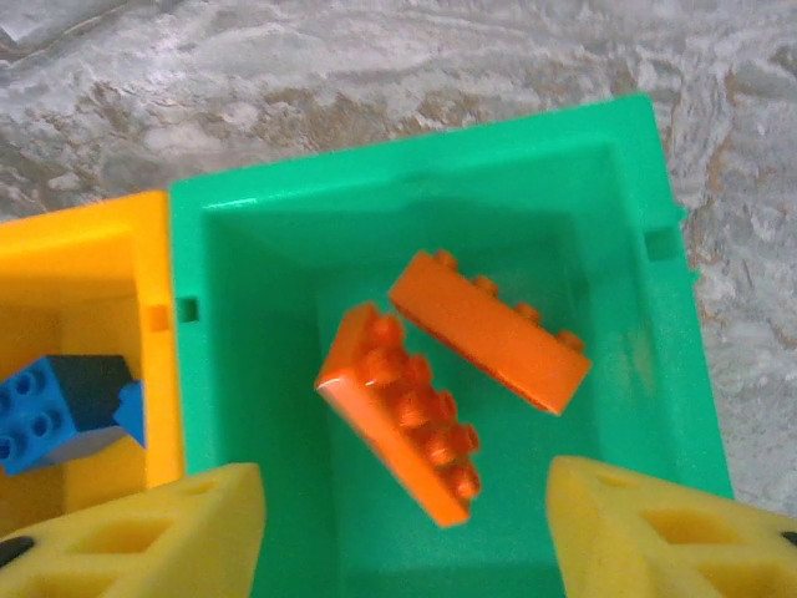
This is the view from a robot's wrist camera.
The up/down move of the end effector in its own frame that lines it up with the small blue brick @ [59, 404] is 0.034 meters down.
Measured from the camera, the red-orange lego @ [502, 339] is 0.150 meters away.
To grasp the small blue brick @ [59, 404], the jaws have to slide left.
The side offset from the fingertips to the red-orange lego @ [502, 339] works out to 0.031 meters right.
